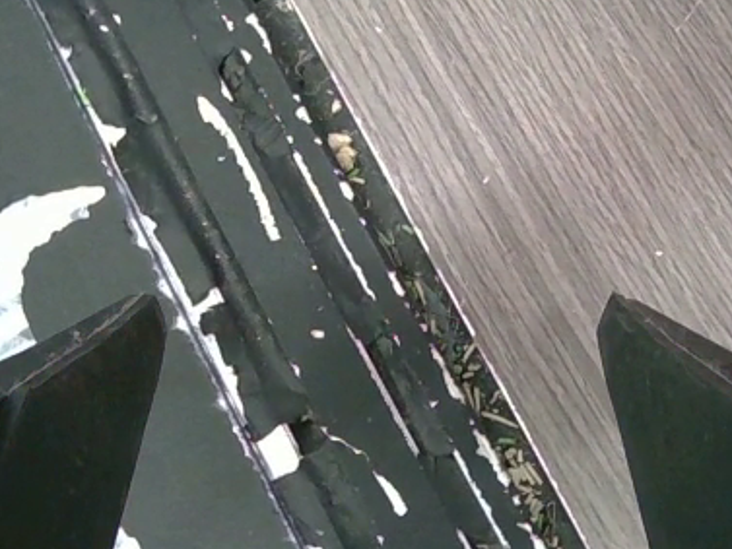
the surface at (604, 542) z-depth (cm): 21.1
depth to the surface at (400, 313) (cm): 22.1
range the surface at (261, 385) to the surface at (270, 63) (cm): 9.6
